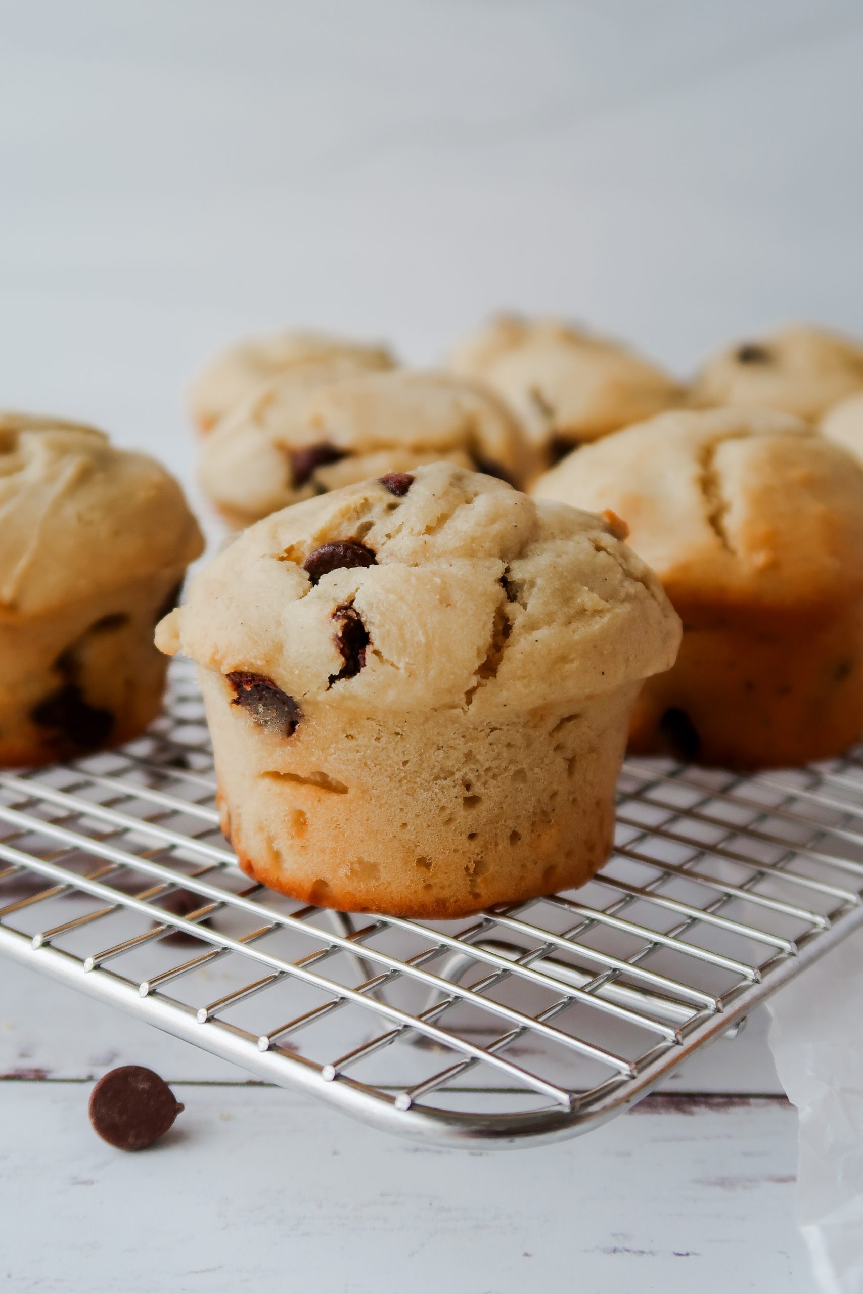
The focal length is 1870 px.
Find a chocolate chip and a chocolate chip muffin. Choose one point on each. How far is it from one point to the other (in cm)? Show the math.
Chocolate chip: pixel (132, 1108), depth ≈ 24.6 cm
Chocolate chip muffin: pixel (421, 692), depth ≈ 25.5 cm
Gap across the image ≈ 6.6 cm
Depth gap = 25.5 - 24.6 = 0.9 cm
Distance = sqrt(gap across the image^2 + depth gap^2) = sqrt(6.6^2 + 0.9^2) = 6.7 cm
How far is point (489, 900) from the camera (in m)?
0.273
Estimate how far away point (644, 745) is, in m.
0.340
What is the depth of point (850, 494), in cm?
32.8
